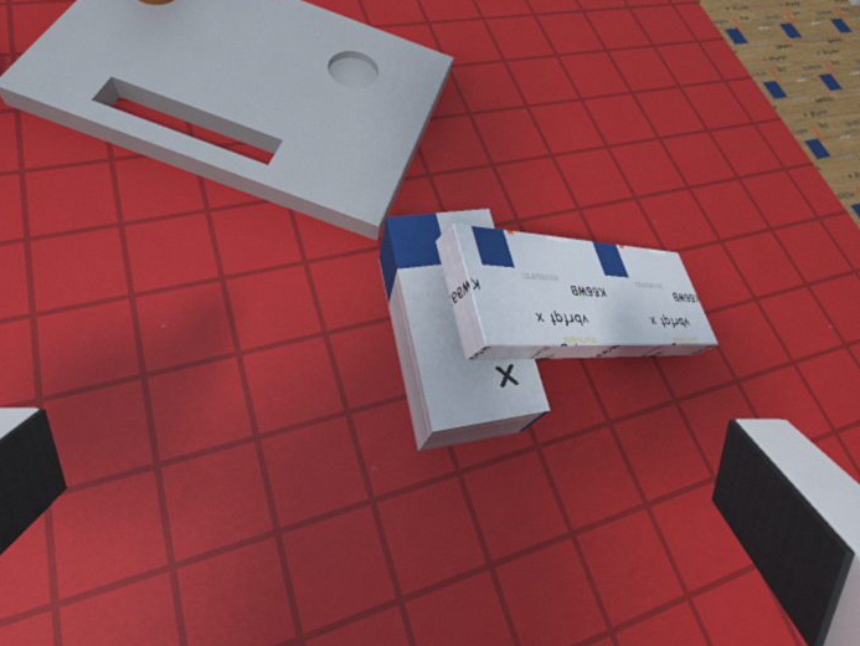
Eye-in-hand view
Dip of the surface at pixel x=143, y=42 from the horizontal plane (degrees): 0 deg
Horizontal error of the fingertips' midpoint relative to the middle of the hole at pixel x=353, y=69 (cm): 18.9 cm
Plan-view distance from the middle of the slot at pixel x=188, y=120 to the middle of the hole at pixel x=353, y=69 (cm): 7.5 cm
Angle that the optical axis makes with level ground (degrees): 64 deg
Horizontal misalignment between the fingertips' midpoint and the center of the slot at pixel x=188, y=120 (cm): 16.5 cm
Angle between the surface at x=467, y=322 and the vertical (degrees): 19 deg
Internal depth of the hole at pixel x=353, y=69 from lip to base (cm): 0.4 cm
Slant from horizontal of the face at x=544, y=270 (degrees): 19 deg
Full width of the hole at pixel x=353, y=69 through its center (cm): 2.3 cm
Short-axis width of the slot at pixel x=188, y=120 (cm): 1.4 cm
